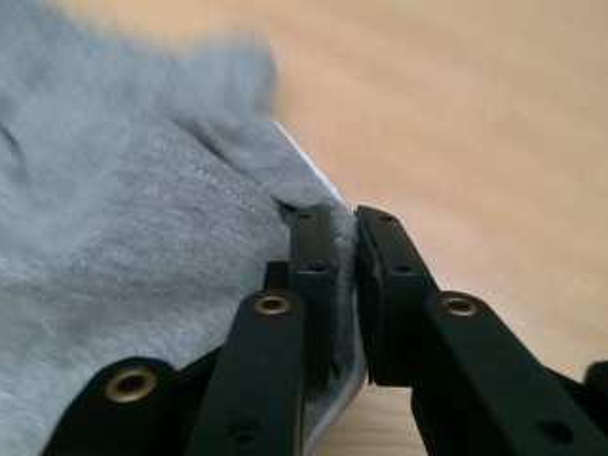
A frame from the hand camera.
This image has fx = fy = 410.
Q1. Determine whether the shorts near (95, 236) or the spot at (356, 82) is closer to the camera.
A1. Should be the shorts near (95, 236).

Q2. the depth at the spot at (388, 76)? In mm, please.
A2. Its depth is about 195 millimetres.

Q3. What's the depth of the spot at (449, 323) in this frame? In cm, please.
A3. 6.8 centimetres, roughly.

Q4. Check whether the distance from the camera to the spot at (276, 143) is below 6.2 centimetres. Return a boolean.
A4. False

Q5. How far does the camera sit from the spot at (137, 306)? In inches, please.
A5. Roughly 4.3 inches.

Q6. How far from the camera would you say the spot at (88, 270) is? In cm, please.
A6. It's roughly 10.6 centimetres from the lens.

